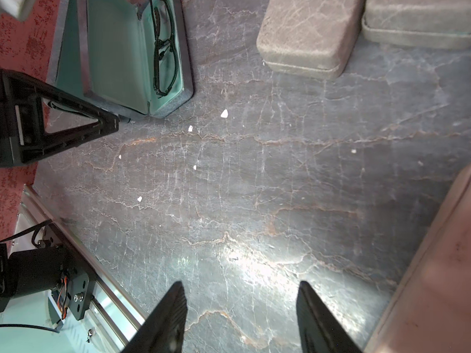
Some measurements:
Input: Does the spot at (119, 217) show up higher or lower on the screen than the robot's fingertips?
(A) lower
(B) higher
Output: (B) higher
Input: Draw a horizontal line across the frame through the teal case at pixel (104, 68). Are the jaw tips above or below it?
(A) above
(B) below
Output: (B) below
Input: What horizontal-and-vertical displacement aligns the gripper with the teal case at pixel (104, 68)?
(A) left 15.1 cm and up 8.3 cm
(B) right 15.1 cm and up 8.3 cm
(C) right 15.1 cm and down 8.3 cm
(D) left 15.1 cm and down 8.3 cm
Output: (A) left 15.1 cm and up 8.3 cm
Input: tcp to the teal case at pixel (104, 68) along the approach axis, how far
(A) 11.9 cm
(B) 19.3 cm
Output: (B) 19.3 cm
